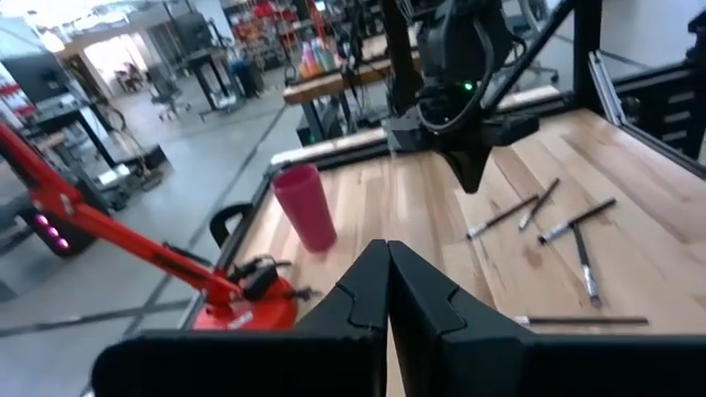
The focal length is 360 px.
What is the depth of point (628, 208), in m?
0.48
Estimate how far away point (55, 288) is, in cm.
254.2
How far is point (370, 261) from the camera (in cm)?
8.9
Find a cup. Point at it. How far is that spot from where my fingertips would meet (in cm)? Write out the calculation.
Where the fingertips would meet: at (388, 264), depth ~ 11.0 cm
Cup: at (298, 188), depth ~ 52.8 cm
Ahead = object depth - fingertip depth = 52.8 - 11.0 = 41.8 cm
Right of the fingertips ~ -9.4 cm
Down from the fingertips ~ -3.9 cm
Total distance = sqrt(ahead**2 + right**2 + down**2) = sqrt(41.8**2 + (-9.4)**2 + (-3.9)**2) = 43.0 cm
